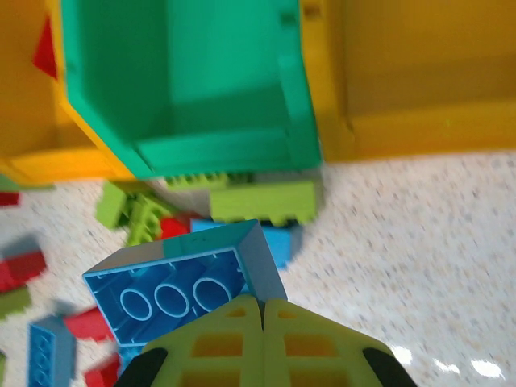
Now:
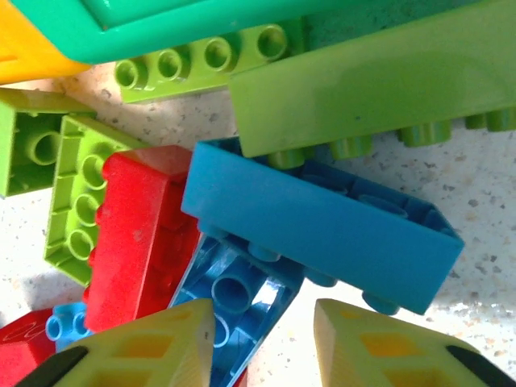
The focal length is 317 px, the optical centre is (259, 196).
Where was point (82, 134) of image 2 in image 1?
[146, 202]
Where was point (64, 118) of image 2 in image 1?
[140, 196]
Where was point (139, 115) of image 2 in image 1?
[175, 196]
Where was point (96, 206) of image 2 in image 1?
[149, 239]
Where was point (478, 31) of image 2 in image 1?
[287, 185]
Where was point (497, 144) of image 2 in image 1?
[324, 217]
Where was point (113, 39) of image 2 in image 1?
[171, 175]
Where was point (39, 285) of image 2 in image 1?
hidden
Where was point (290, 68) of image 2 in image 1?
[233, 190]
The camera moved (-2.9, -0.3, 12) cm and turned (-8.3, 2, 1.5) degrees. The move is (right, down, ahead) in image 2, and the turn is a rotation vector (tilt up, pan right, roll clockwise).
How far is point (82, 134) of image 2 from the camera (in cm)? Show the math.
Match in image 1: (146, 202)
Lens distortion: small
Without the rotation = (146, 202) rotated by (8.3, -2, -1.5) degrees = (132, 159)
Disparity in x = 132 - 82 = 50 px
Pixels from centre = 132 - 259 = -127 px
Depth = (focal length · move right - pixels from centre · move ahead) / disparity = (317 · (-2.9) - (-127) · 12) / 50 = (-919.3 - (-1524)) / 50 = 604.7 / 50 = 12.1 cm
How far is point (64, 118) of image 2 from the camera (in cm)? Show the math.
Match in image 1: (140, 196)
Lens distortion: small
Without the rotation = (140, 196) rotated by (8.3, -2, -1.5) degrees = (125, 153)
Disparity in x = 125 - 64 = 61 px
Pixels from centre = 125 - 259 = -134 px
Depth = (focal length · move right - pixels from centre · move ahead) / disparity = (317 · (-2.9) - (-134) · 12) / 61 = (-919.3 - (-1608)) / 61 = 688.7 / 61 = 11.3 cm
